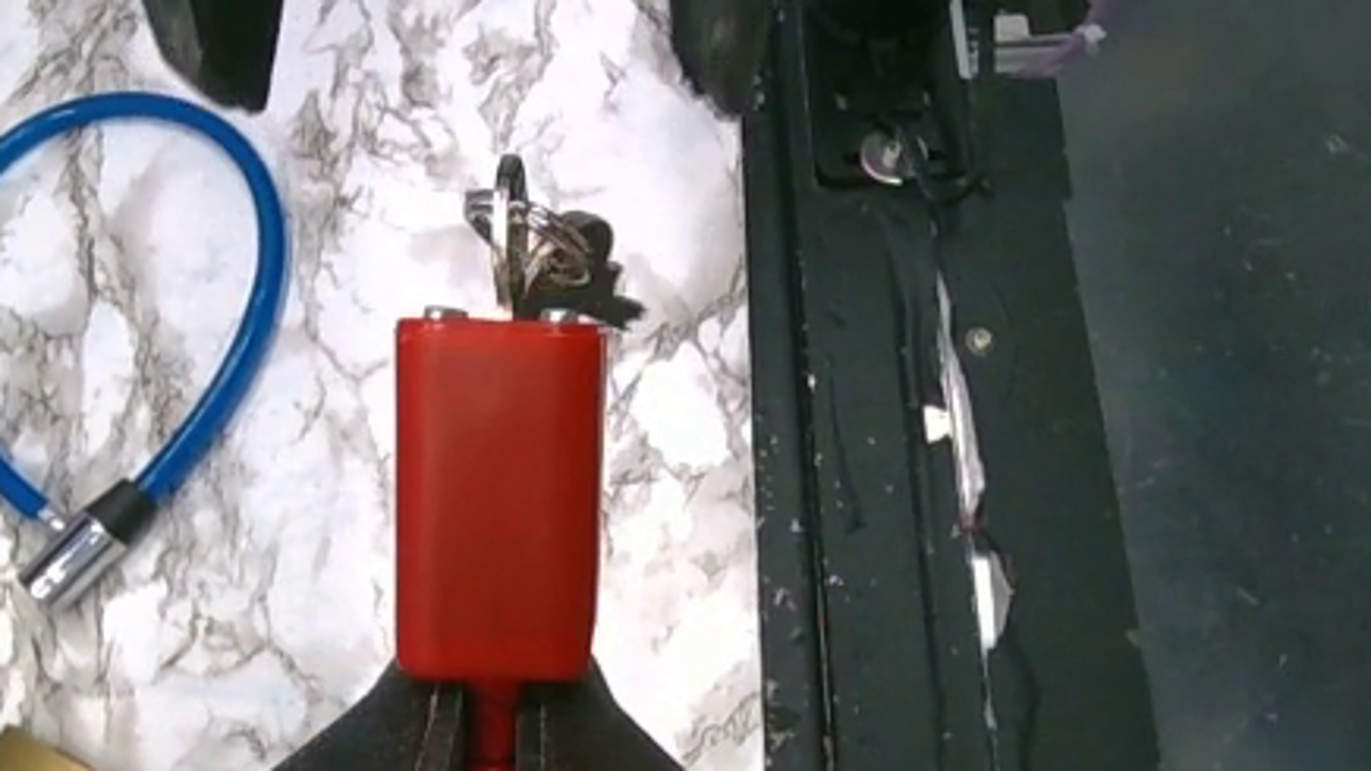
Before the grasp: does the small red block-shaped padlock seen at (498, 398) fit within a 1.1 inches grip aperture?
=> yes
